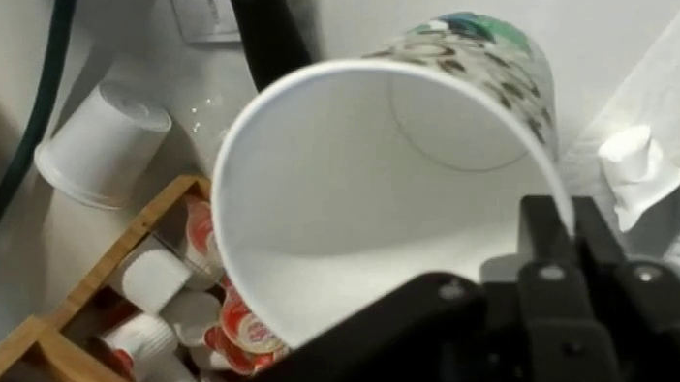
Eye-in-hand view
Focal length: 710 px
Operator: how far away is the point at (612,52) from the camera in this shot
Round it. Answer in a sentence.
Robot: I'd say 30 cm.
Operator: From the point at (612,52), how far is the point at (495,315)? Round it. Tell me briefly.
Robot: About 22 cm.
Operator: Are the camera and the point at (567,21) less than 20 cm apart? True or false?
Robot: false
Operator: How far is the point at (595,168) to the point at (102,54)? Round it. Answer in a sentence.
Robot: It comes to 24 cm.
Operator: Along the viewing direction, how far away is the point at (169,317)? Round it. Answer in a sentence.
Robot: The camera is 35 cm from the point at (169,317).
